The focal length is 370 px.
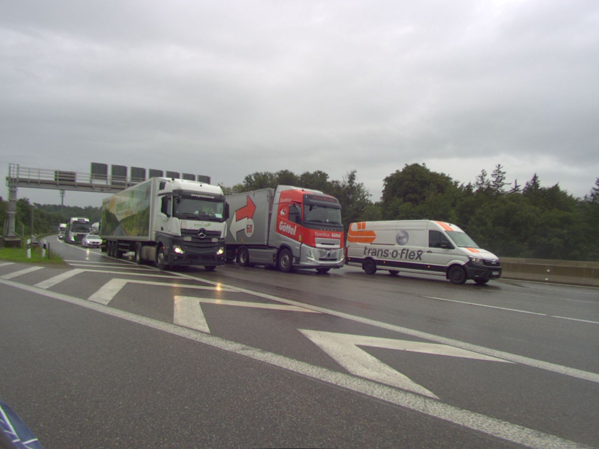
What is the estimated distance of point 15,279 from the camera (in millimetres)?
10390

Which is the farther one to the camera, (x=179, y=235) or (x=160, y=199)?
(x=160, y=199)

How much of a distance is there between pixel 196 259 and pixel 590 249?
266 ft

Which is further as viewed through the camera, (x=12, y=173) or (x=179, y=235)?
(x=12, y=173)

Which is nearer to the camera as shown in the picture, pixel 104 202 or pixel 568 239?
pixel 104 202

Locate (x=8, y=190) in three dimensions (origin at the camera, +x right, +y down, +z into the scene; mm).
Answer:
(-25877, -2917, 32939)

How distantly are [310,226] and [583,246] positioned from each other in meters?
77.5

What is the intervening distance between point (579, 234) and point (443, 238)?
247 ft

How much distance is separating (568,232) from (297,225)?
76756 millimetres

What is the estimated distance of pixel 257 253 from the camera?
18.6 m

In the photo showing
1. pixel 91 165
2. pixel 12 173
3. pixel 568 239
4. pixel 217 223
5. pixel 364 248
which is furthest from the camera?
pixel 568 239

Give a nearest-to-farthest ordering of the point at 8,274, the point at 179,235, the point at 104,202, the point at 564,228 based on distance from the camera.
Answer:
1. the point at 8,274
2. the point at 179,235
3. the point at 104,202
4. the point at 564,228

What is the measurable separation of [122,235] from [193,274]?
1076 cm

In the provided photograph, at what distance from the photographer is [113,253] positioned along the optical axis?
2325 cm

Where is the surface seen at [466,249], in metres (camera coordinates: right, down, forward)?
(6.38, 0.92, 14.33)

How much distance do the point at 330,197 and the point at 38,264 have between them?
12.8 m

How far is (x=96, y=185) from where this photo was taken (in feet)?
124

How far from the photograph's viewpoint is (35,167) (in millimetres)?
34472

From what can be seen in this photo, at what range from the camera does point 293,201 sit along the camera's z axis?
16.6 m

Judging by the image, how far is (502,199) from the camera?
76819 mm

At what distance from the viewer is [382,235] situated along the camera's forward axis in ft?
57.6

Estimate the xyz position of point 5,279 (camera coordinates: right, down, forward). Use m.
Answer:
(-8.25, 1.49, 10.40)

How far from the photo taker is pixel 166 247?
14815mm
